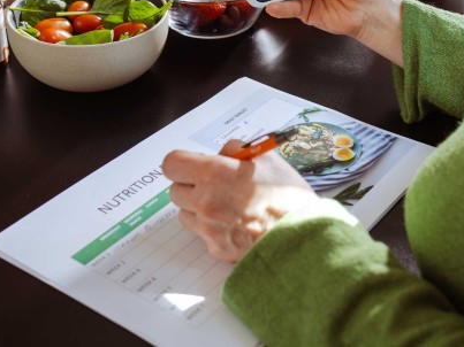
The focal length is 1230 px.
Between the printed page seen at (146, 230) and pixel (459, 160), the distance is 26 cm.
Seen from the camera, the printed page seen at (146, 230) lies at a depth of 98 cm.
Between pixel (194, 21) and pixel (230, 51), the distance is 5 cm.
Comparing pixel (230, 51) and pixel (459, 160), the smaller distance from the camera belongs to pixel (459, 160).
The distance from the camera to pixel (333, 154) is 105 cm.
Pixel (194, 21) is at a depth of 123 cm.
